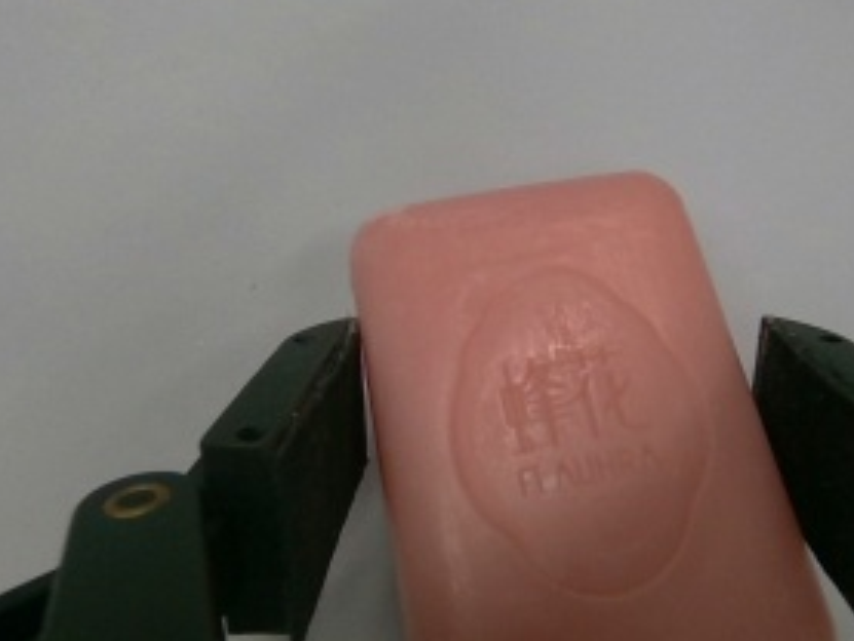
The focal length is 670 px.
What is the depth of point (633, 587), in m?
0.07
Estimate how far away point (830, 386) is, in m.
0.08
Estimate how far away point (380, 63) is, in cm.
14.3
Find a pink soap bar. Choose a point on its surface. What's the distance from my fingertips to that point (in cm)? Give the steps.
Where the fingertips would meet: at (544, 371), depth ≈ 11.4 cm
Pink soap bar: at (602, 562), depth ≈ 7.2 cm
Ahead = object depth − fingertip depth = 7.2 − 11.4 = -4.2 cm
Right of the fingertips ≈ 0.3 cm
Down from the fingertips ≈ 1.8 cm
Total distance = √(ahead² + right² + down²) = √((-4.2)² + 0.3² + 1.8²) = 4.6 cm
